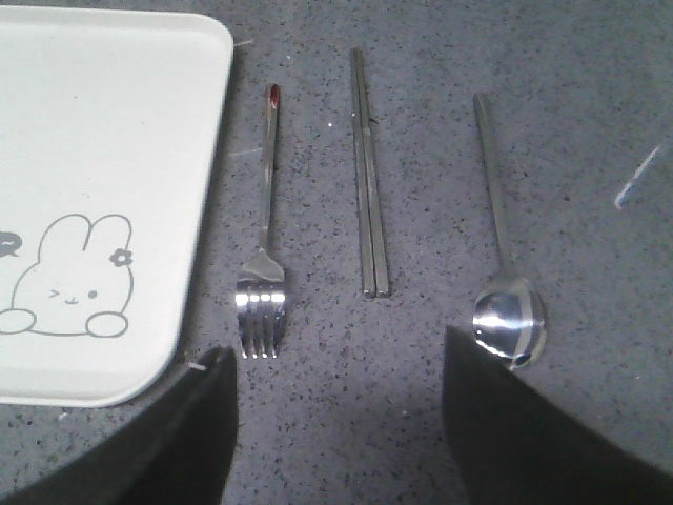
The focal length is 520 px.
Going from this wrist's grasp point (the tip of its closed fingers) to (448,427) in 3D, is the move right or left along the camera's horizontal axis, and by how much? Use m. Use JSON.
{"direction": "right", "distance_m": 0.022}

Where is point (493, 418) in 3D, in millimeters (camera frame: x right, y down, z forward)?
(26, 29, 86)

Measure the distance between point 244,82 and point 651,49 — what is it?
288mm

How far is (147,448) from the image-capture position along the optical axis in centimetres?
7.5

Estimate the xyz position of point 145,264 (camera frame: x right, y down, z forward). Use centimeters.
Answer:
(-10.0, 1.3, 27.8)

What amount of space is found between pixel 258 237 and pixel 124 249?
0.236 feet

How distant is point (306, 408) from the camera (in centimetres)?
24.3

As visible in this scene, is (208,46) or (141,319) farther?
(208,46)

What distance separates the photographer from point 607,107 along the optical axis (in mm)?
342

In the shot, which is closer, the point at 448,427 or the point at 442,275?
the point at 448,427

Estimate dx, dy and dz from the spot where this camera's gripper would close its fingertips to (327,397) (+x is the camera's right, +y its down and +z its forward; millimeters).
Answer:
(-6, 42, 129)

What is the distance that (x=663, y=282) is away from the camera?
278 mm

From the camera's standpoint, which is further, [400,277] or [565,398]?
[400,277]

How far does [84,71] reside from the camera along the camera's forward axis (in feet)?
1.15

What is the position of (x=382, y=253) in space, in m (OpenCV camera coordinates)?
(0.027, 0.007, 0.283)

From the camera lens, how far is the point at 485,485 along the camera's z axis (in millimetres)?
91

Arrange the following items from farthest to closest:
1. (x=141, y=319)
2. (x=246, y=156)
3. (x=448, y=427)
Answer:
(x=246, y=156) → (x=141, y=319) → (x=448, y=427)

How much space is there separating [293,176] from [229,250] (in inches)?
2.42

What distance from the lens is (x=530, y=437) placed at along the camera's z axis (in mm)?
75

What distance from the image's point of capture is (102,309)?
265 millimetres

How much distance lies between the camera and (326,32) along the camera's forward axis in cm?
37.7

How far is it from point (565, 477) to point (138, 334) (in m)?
0.23

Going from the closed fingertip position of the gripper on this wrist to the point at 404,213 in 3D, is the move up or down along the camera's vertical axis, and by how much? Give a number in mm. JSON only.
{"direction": "up", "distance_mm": 48}

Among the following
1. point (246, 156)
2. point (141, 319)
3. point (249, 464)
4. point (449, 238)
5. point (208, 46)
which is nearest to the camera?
point (249, 464)

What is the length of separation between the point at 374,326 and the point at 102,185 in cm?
17.8

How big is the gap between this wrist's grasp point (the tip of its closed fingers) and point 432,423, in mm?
141

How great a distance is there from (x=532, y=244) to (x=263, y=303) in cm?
15.2
